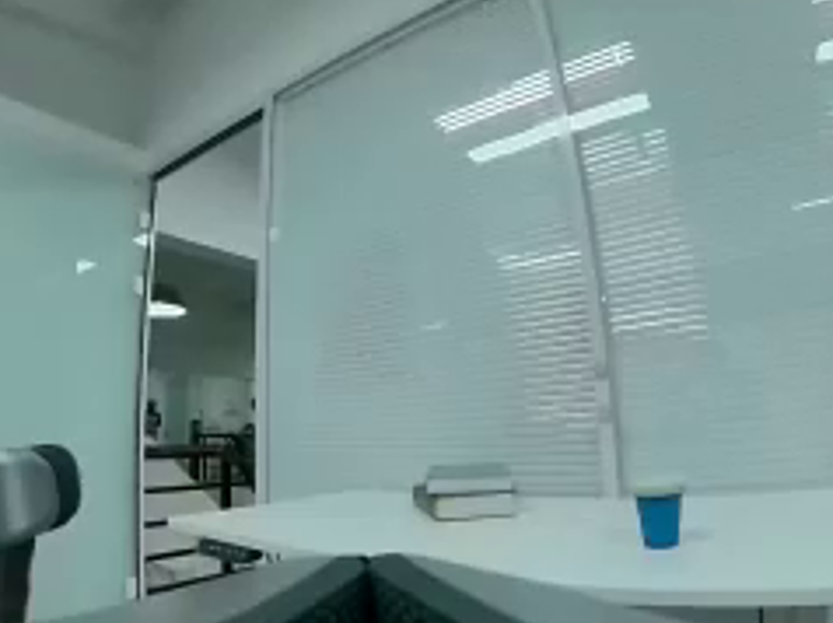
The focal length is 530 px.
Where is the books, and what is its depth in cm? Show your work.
Position in the image: (467, 495)
Edge pixels: (414, 491), (516, 491)
Size in the image = 516 - 414 = 102 px
True size ≈ 19.2 cm
Distance = focal length × true size / size in the image = 530 × 19.2 / 102 = 99.8 cm
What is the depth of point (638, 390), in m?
1.063
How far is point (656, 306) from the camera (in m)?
1.075
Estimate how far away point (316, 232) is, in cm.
174.0
